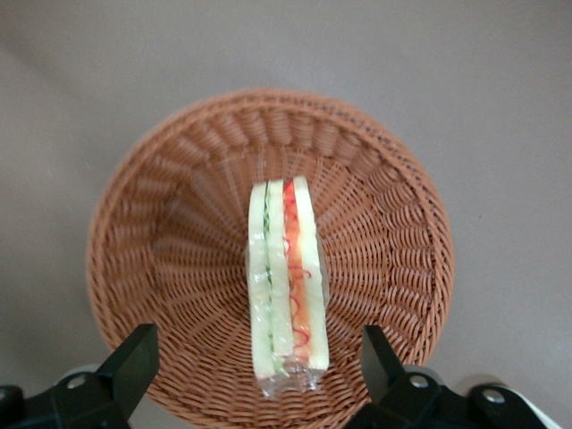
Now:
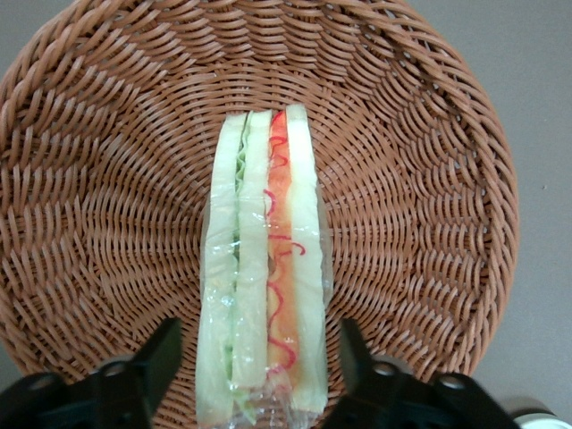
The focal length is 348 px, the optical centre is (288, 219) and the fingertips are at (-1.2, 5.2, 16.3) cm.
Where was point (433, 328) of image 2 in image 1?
[405, 323]
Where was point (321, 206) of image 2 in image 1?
[320, 245]
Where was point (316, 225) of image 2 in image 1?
[317, 259]
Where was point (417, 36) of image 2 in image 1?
[375, 134]
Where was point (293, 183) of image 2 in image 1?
[301, 232]
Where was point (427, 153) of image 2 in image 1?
[391, 201]
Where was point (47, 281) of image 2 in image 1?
[133, 303]
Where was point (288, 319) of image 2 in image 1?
[303, 316]
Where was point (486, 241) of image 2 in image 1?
[432, 260]
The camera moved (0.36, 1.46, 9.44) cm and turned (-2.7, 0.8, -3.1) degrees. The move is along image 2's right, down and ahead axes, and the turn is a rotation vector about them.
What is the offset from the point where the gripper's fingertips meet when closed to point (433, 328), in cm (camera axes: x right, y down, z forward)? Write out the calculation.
Same point in image 1: (405, 323)
Lens distortion: small
With the camera's turn undone = (405, 323) rotated by (2.7, -0.8, 3.1) degrees = (393, 311)
Disparity in x = 393 - 433 = -40 px
Pixels from centre = 393 - 288 = 105 px
Depth = (focal length * move right - pixels from centre * move ahead) / disparity = (348 * 0.36 - 105 * 9.44) / (-40) = (125.28 - 991.2) / (-40) = -865.92 / (-40) = 21.6 cm
Right of the camera = (x - centre x) * depth / focal length = (433 - 288) * 21.6 / 348 = 9.0 cm
Down from the camera = (y - centre y) * depth / focal length = (328 - 219) * 21.6 / 348 = 6.8 cm
Offset = (right, down, depth) - fingertips = (9.0, 6.8, 21.6) - (-1.2, 5.2, 16.3) = (10.2, 1.6, 5.3) cm
Between the fingers? no
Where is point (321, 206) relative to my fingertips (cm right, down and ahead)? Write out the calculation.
Same point in image 1: (320, 245)
Lens distortion: small
With the camera's turn undone = (320, 245) rotated by (2.7, -0.8, 3.1) degrees = (314, 230)
Disparity in y = 230 - 206 = 24 px
Pixels from centre = 230 - 219 = 11 px
Depth = (focal length * move down - pixels from centre * move ahead) / disparity = (348 * 1.46 - 11 * 9.44) / 24 = (508.08 - 103.84) / 24 = 404.24 / 24 = 16.8 cm
Right of the camera = (x - centre x) * depth / focal length = (321 - 288) * 16.8 / 348 = 1.6 cm
Down from the camera = (y - centre y) * depth / focal length = (206 - 219) * 16.8 / 348 = -0.6 cm
Offset = (right, down, depth) - fingertips = (1.6, -0.6, 16.8) - (-1.2, 5.2, 16.3) = (2.8, -5.8, 0.5) cm
Between the fingers? no
